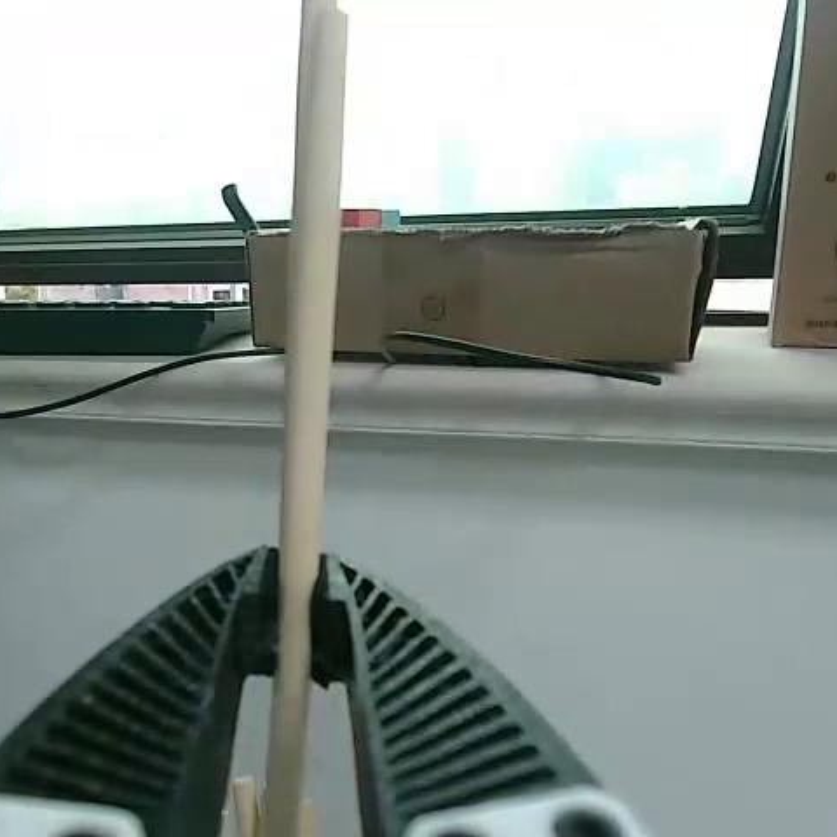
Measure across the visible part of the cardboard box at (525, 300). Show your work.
True size ≈ 4.9 cm
Endpoints: (525, 227), (525, 351)
Apparent size = 351 - 227 = 124 px
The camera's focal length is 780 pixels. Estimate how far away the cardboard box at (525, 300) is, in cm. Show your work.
Depth = focal length × true size / apparent size = 780 × 4.9 / 124 = 30.8 cm
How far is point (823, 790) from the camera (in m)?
0.347
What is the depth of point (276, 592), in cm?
12.6
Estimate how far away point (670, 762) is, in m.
0.364
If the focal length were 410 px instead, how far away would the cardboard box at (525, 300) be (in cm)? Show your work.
Depth = focal length × true size / apparent size = 410 × 4.9 / 124 = 16.2 cm
